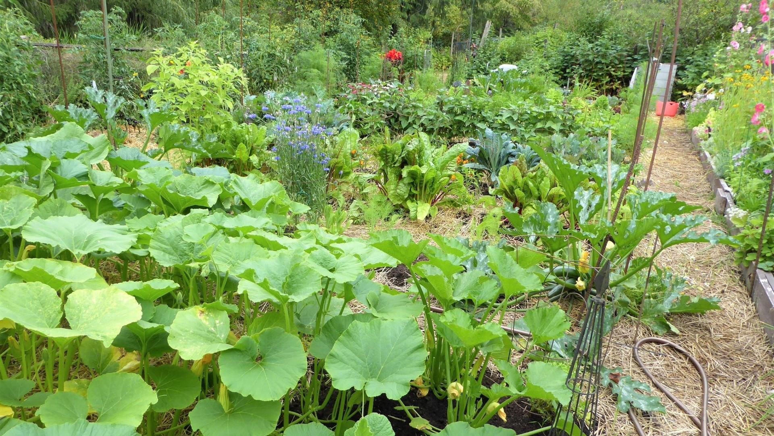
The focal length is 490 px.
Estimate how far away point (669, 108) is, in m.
7.98
